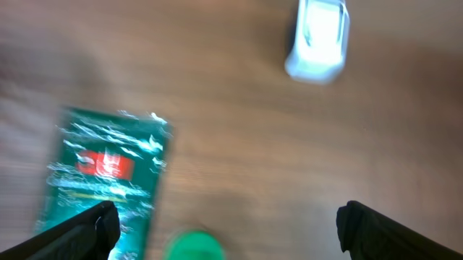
how far do I still have to push forward to be even with the green glove pack
Measure in inches.
=> 7.6
How far should the hand move laterally to line up with the green glove pack in inches?
=> left: 6.7
